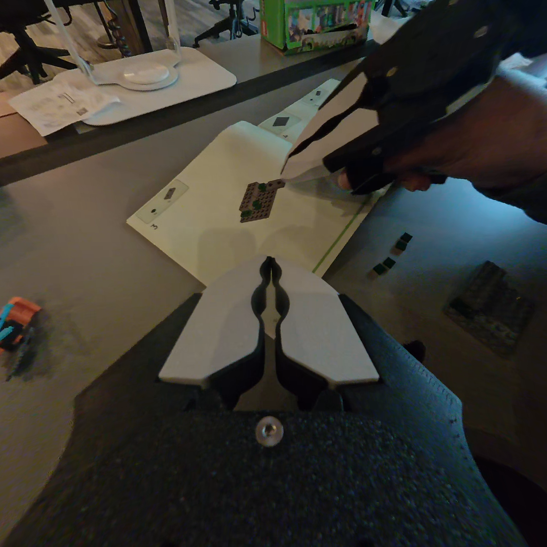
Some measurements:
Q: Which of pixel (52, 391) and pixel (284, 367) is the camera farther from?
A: pixel (52, 391)
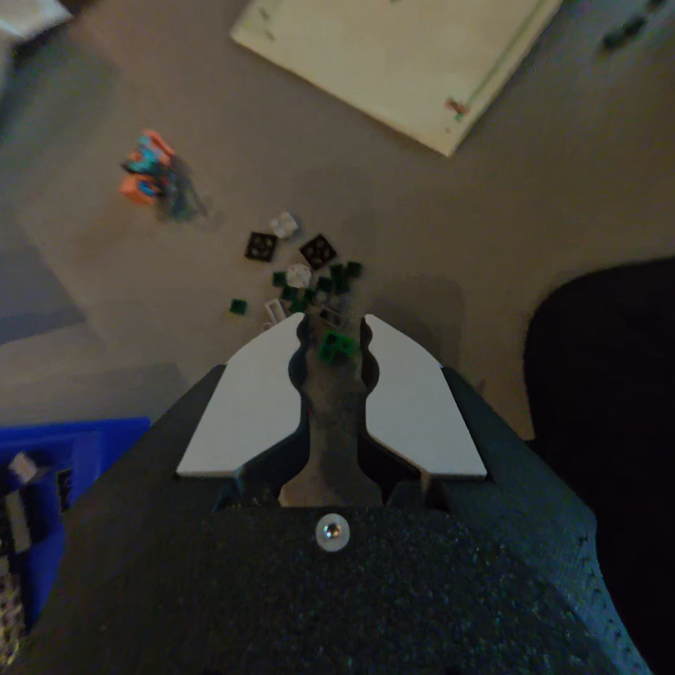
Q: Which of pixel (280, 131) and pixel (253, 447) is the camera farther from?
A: pixel (280, 131)
